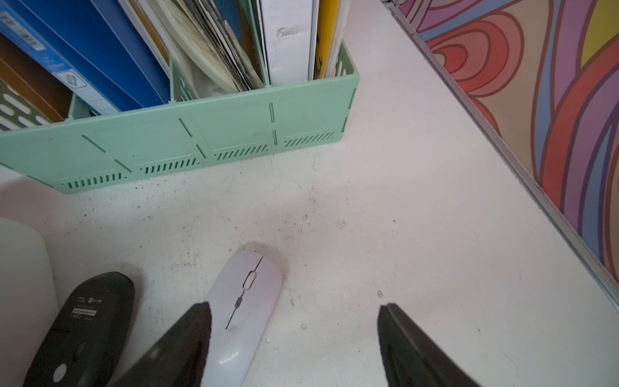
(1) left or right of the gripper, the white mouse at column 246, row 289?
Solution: Left
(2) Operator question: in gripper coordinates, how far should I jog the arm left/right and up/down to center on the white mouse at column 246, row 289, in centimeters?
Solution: Left by 4.8 cm, then down by 6.8 cm
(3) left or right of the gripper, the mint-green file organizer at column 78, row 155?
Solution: Left
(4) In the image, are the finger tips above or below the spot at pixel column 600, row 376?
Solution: Above
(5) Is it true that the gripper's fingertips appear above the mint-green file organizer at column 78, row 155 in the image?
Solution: No
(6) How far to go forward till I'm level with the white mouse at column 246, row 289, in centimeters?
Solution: 7.2 cm
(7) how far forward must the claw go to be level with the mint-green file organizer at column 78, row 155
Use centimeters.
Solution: 13.0 cm
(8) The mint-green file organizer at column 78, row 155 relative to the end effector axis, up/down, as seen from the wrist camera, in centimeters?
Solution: Up by 2.8 cm
